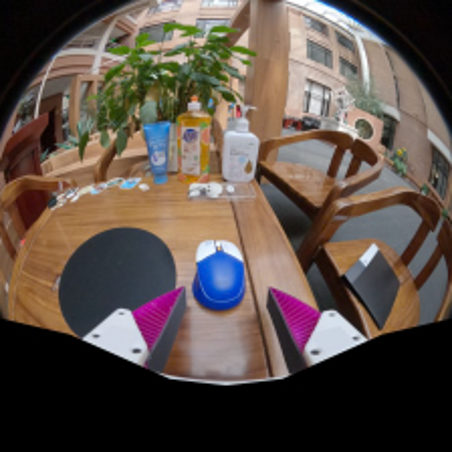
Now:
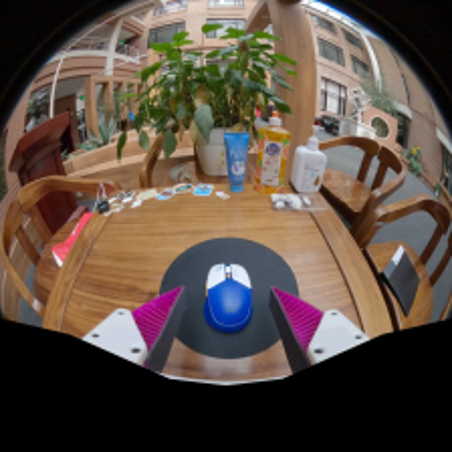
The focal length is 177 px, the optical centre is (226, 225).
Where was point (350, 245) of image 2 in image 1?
[274, 237]
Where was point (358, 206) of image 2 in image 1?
[319, 201]
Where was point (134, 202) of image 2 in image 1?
[74, 197]
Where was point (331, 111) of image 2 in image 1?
[314, 113]
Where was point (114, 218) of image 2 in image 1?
[57, 212]
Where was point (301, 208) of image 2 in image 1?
[219, 197]
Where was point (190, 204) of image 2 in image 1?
[112, 197]
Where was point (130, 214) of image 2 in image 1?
[67, 208]
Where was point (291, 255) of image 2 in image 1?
[184, 247]
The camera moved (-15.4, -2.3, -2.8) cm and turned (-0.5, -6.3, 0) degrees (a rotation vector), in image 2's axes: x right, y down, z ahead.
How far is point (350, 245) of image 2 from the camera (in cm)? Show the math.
Same point in image 1: (274, 237)
Lens distortion: too large to triangulate
Estimated depth ~ 31.2 cm
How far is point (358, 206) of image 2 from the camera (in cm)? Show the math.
Same point in image 1: (319, 201)
Lens distortion: too large to triangulate
Estimated depth ~ 72.0 cm
